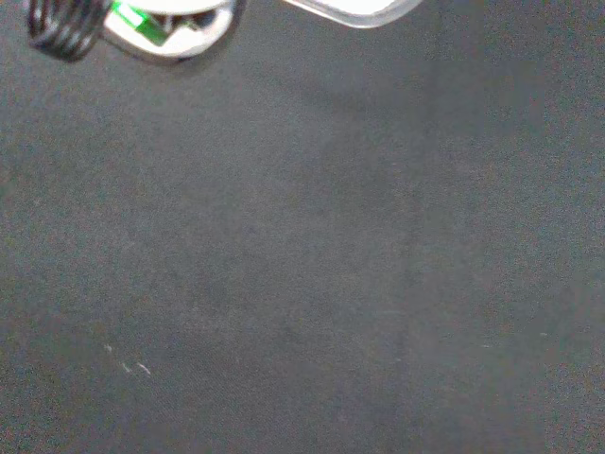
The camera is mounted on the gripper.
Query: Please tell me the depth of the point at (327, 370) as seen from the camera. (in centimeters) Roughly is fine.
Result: 23cm
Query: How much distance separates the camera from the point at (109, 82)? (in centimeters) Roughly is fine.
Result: 26cm
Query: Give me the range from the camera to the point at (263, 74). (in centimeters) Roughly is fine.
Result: 29cm
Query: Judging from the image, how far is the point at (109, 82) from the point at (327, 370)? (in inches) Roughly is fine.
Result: 6in
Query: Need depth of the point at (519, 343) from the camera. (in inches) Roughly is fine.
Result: 10in
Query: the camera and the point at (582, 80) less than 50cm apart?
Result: Yes
